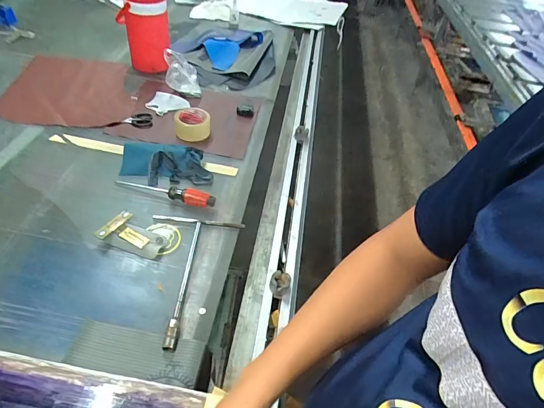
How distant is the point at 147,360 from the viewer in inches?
22.78

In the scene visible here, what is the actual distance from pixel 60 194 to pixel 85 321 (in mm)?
337

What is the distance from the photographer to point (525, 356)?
0.620 feet

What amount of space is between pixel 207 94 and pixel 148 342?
843 millimetres

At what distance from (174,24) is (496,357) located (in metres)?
2.24

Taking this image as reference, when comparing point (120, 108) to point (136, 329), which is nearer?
point (136, 329)

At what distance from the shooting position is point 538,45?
5.742 ft

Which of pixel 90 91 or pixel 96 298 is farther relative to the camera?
pixel 90 91

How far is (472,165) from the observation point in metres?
0.30

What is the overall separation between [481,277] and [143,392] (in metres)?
0.47

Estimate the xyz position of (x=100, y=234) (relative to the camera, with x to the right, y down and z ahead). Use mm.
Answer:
(-344, 62, 722)

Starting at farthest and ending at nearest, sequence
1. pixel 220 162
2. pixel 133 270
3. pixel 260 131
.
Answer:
pixel 260 131, pixel 220 162, pixel 133 270

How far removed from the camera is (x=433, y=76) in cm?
254.7

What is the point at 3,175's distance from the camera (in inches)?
33.14

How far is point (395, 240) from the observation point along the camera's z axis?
0.40 meters

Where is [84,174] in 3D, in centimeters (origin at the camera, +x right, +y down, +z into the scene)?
(-44.7, -7.0, 85.8)

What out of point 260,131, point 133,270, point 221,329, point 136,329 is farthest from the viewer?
point 221,329

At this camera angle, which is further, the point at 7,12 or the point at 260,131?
the point at 7,12

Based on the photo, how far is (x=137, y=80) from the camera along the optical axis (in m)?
1.29

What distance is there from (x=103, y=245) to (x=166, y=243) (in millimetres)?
123

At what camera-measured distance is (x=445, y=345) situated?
235mm

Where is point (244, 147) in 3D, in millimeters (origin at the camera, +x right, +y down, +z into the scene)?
(-80, -166, 1057)

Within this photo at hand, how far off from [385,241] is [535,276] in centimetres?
20.9
